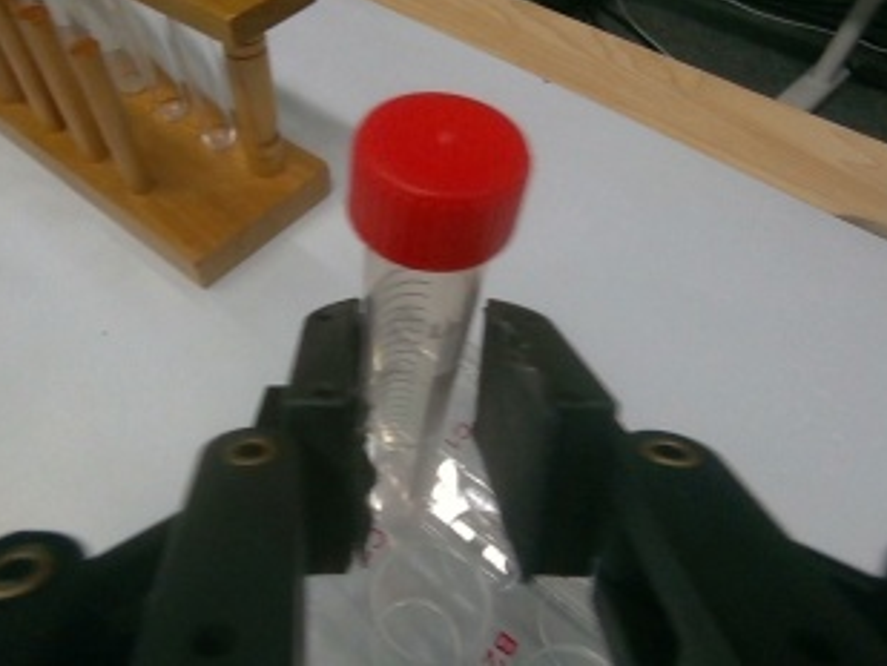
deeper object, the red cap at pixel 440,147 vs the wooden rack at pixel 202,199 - the wooden rack
